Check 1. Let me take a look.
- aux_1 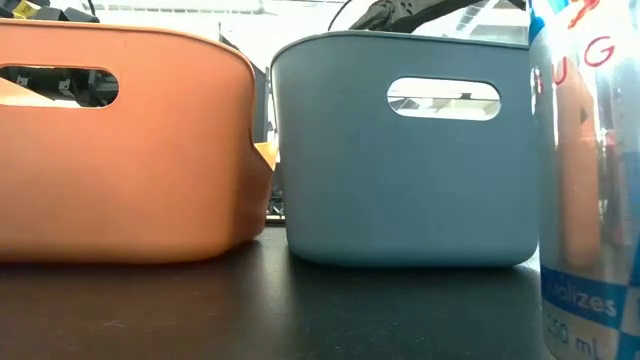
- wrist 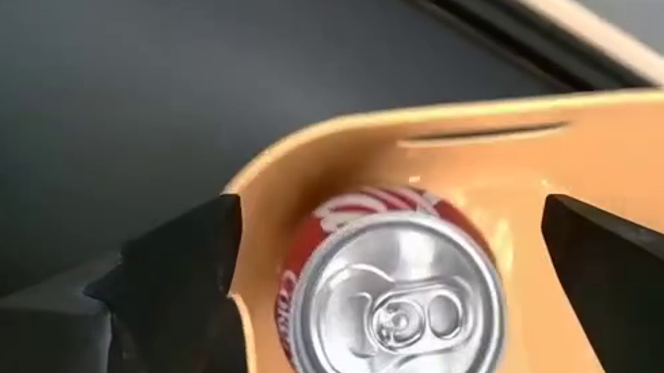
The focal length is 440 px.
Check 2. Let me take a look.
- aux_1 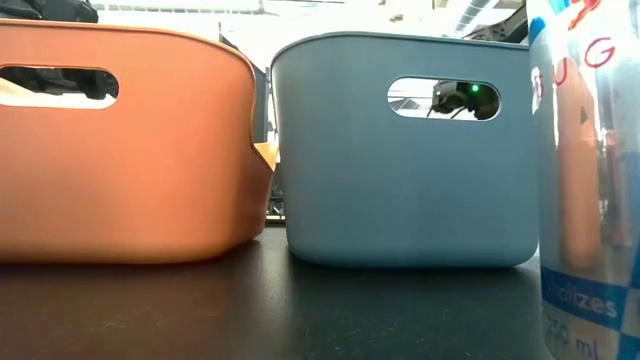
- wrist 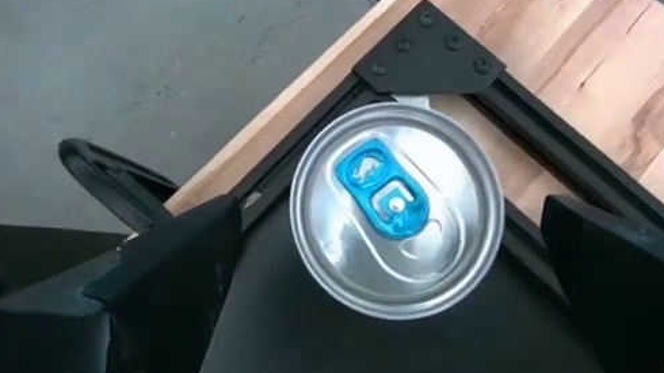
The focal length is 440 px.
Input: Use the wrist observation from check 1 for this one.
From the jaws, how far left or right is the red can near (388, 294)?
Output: Left: 0.1 cm
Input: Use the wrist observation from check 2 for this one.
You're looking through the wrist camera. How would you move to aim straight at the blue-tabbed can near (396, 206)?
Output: Right: 0.0 cm, up: 0.3 cm
